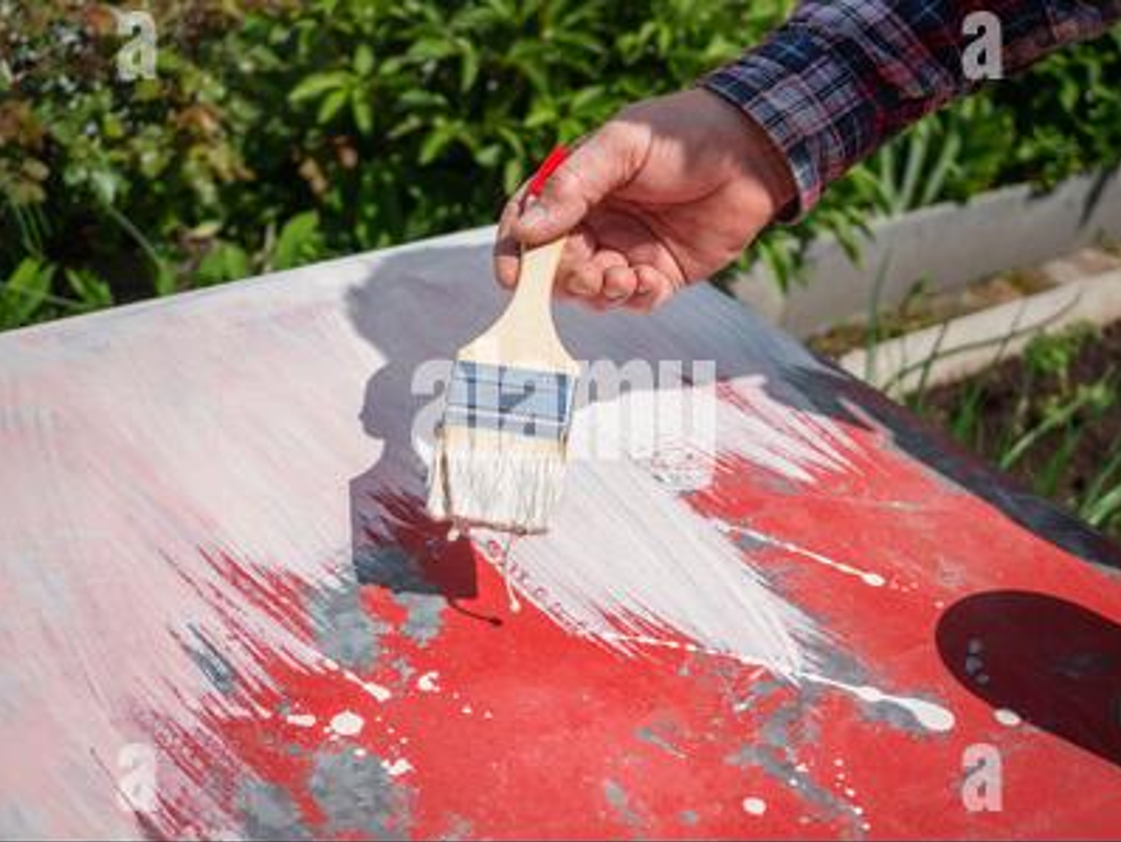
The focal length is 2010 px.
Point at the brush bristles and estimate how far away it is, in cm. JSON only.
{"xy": [497, 480], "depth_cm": 95.5}
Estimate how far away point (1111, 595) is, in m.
1.03
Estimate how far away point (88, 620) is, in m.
0.95
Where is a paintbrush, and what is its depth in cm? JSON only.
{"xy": [508, 406], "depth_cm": 97.4}
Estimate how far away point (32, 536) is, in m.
0.98
